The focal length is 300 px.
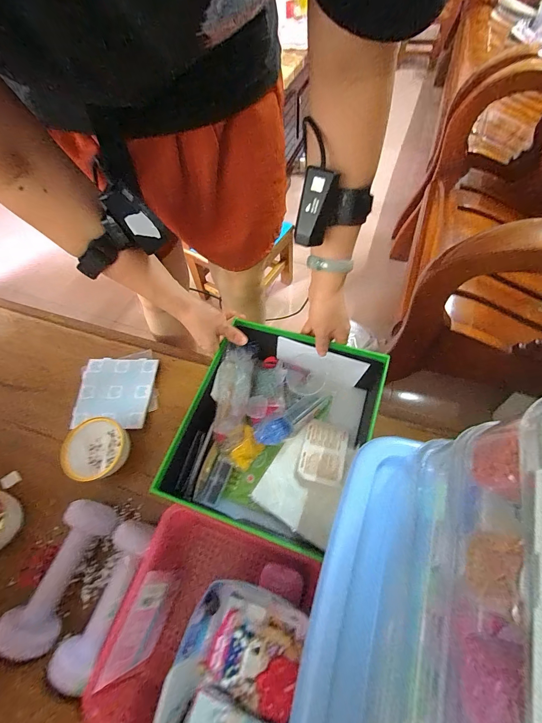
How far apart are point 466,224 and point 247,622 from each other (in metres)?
0.929

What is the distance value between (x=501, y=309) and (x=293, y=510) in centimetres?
62.2

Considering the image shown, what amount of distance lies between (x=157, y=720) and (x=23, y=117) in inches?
21.14

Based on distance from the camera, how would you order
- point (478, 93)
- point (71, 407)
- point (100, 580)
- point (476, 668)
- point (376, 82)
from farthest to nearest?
point (478, 93) → point (71, 407) → point (100, 580) → point (376, 82) → point (476, 668)

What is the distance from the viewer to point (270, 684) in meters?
0.314

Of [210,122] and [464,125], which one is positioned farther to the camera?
[464,125]

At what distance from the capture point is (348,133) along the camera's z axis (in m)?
0.276

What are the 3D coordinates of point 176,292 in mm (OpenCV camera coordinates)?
(-125, -91, 390)

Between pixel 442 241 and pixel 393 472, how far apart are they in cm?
68.8

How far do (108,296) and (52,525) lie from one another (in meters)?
1.181

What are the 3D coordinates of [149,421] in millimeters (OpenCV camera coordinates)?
(-222, 110, 546)

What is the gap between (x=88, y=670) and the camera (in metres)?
0.351

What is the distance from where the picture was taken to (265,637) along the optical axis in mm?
331

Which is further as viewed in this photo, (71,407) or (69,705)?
(71,407)

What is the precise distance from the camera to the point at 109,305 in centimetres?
139.6

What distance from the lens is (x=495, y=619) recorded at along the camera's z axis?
11.7 cm

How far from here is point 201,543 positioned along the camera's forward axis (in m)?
0.455

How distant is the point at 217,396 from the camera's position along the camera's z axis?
1.459 ft

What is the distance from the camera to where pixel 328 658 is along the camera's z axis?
24.4cm

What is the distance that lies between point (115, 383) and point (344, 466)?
0.451 metres

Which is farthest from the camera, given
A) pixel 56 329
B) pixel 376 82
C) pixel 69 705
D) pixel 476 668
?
pixel 56 329

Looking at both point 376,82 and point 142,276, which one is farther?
point 142,276

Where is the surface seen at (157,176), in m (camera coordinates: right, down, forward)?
(-0.146, -0.238, 0.382)
